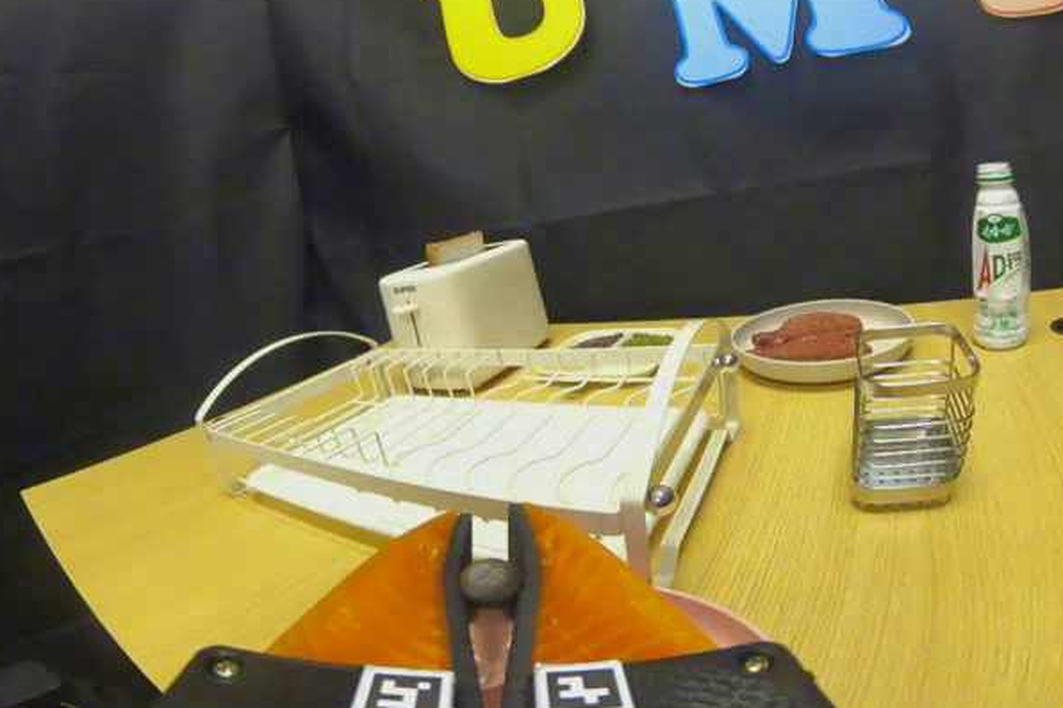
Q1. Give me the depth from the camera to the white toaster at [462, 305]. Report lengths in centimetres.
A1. 65.4 centimetres.

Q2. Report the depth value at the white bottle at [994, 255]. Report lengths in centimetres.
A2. 39.0 centimetres.

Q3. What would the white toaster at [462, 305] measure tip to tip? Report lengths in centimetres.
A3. 20.1 centimetres.

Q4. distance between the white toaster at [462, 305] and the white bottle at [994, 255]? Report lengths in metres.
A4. 0.564 metres.

